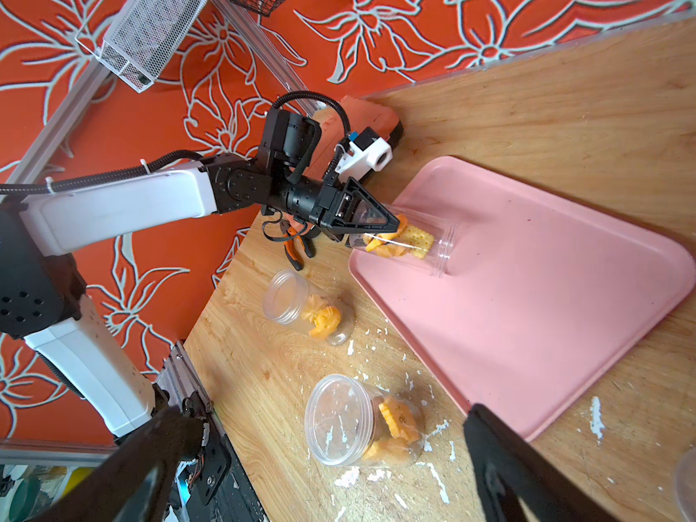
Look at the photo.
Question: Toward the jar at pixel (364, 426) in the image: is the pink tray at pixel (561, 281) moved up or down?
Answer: Down

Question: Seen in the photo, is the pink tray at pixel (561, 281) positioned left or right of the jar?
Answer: Right

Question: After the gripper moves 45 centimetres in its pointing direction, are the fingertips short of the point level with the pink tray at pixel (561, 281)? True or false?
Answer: False

